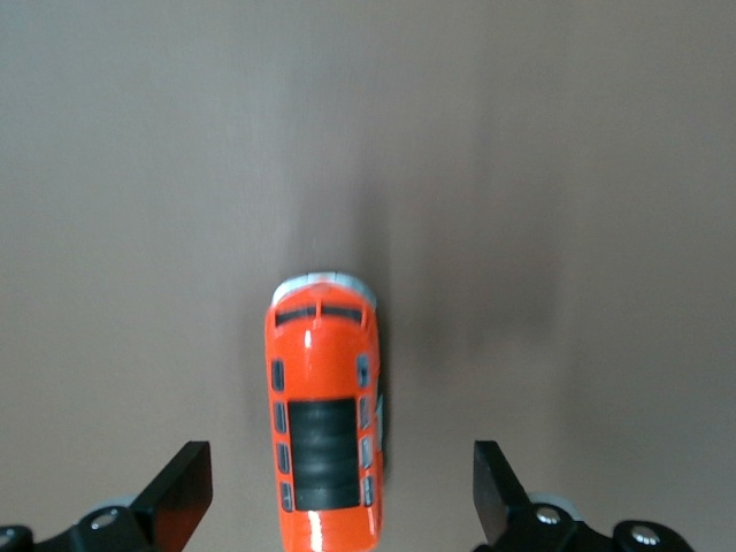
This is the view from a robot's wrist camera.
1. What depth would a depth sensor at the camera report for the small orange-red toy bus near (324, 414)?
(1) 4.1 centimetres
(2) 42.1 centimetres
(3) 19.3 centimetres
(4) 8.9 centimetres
3
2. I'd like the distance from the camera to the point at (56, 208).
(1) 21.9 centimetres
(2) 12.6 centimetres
1
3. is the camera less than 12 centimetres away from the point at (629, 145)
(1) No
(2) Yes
1
